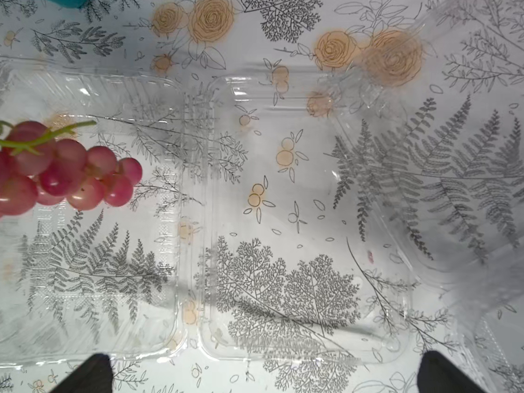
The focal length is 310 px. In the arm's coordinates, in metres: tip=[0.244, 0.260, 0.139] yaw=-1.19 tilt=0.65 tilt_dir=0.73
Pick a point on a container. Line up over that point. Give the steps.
Container: pixel (65, 281)
Where the gripper would land: (309, 297)
Error right in the picture ≈ -0.208 m
Error up in the picture ≈ 0.002 m
Picture right, in the arm's axes = (cos(yaw), sin(yaw)) = (cos(-1.19), sin(-1.19)) = (0.372, -0.928)
Picture up, in the arm's axes = (-sin(yaw), cos(yaw)) = (0.928, 0.372)
Move = error right · picture right + error up · picture up = -0.208 · (0.372, -0.928) + 0.002 · (0.928, 0.372) = (-0.076, 0.194) m
Goal = tip + move = (0.244, 0.260) + (-0.076, 0.194) = (0.168, 0.454) m
Length of the move = √((-0.076)² + 0.194²) = 0.208 m
Lined up before the move (within 0.02 m)? 0.208 ≥ 0.02, so no
